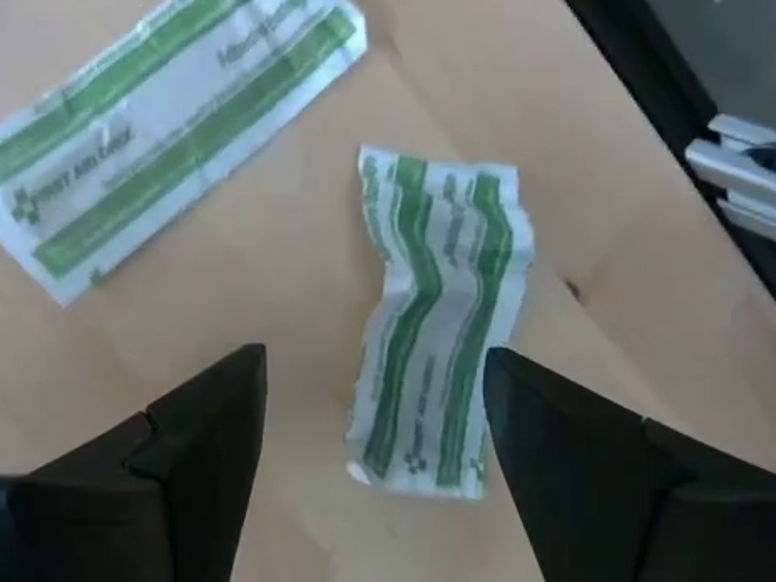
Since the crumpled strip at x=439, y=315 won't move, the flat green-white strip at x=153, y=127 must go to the right in the image to meet it.
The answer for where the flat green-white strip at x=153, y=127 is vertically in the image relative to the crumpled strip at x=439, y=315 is up.
